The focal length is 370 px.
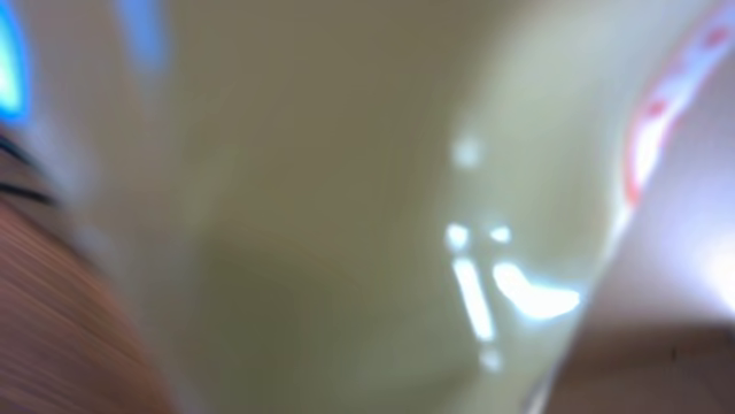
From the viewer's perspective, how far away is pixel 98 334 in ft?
0.820

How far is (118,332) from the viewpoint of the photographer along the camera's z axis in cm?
26.8

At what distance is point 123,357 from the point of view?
0.266 metres

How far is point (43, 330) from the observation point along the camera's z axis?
0.213 metres

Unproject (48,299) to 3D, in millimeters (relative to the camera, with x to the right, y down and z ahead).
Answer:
(-190, 56, 222)

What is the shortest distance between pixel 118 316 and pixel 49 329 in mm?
55

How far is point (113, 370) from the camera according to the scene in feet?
0.832

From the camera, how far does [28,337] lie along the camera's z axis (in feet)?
0.670

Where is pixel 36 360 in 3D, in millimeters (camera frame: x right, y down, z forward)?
(-183, 86, 206)

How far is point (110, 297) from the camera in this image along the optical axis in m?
0.269

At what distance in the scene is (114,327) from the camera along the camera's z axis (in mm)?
265

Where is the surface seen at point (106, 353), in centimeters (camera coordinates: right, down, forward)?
(-17.6, 10.0, 25.2)

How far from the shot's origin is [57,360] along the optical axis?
0.715ft
